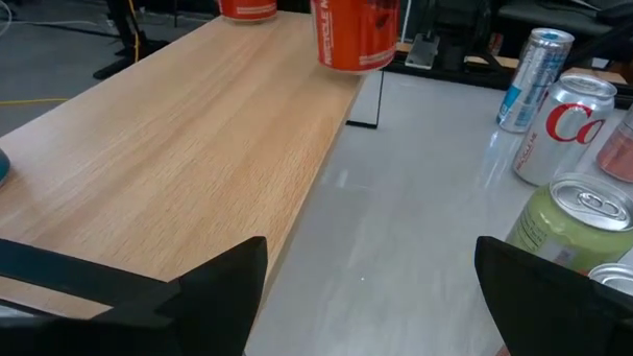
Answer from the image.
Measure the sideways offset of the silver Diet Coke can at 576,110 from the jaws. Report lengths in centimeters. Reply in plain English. Roughly 24 cm to the right for the silver Diet Coke can at 576,110.
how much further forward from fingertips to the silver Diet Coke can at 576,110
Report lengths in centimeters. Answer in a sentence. It's 26 cm.
